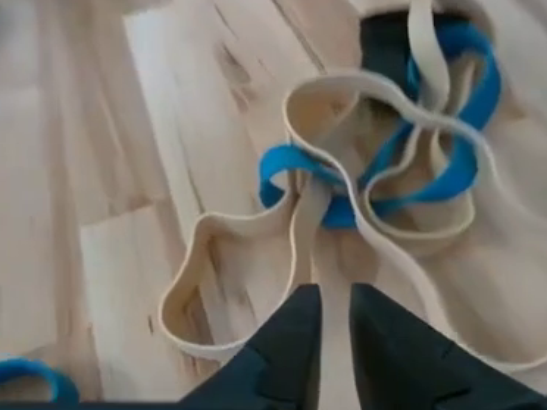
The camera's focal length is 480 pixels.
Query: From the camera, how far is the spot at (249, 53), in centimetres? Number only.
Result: 27.0
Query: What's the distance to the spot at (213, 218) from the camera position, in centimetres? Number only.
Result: 19.7
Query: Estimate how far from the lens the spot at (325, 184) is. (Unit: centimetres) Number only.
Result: 19.9
